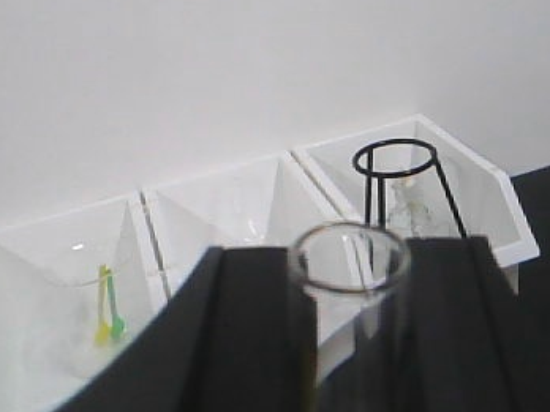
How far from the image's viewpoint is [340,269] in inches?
4.36

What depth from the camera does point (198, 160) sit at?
83.6cm

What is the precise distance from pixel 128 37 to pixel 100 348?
11.61 inches

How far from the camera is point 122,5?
74.9 centimetres

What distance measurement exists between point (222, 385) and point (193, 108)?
736 millimetres

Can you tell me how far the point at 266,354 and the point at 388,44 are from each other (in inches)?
30.94

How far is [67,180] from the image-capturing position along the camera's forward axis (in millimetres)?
806

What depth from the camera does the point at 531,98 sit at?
925mm

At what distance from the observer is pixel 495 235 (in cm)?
74.5

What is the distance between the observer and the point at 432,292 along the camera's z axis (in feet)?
0.325

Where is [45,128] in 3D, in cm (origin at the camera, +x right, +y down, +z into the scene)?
(-22.2, -7.6, 77.8)

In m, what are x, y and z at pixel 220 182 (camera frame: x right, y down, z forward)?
(-0.058, -0.025, 0.844)

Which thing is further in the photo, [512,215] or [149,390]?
[512,215]

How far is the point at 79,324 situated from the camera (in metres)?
0.786

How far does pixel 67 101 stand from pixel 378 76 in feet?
1.080

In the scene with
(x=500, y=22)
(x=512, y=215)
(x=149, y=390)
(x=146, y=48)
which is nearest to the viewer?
(x=149, y=390)

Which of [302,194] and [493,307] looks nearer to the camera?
[493,307]

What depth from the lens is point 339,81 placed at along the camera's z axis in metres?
0.845

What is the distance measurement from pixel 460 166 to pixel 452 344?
0.714 metres

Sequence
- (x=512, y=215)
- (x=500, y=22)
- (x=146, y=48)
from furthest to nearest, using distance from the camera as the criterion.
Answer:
(x=500, y=22) > (x=146, y=48) > (x=512, y=215)

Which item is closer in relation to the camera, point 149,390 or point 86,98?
point 149,390

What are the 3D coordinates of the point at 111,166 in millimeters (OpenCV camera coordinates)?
(-165, -41, 813)

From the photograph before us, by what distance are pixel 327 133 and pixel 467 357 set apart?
30.97 inches
